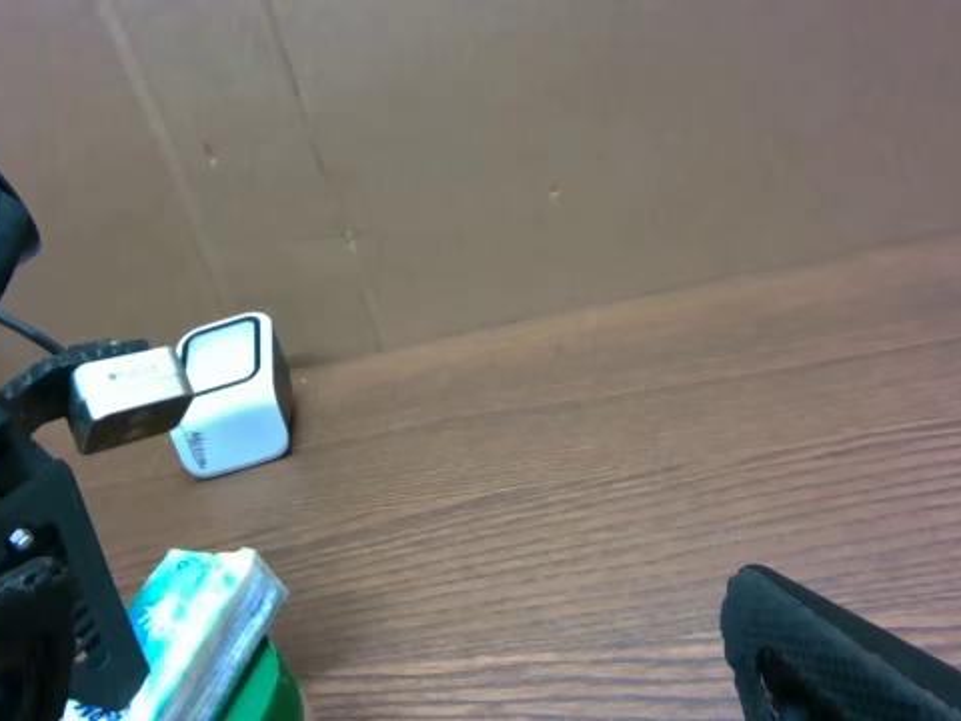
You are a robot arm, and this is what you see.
For alignment with the green packet at (209,599), would you move the gripper left or right?

left

Is the green packet at (209,599) still farther away than 0.04 m along the line the tool tip is pointing? (yes/no)

yes

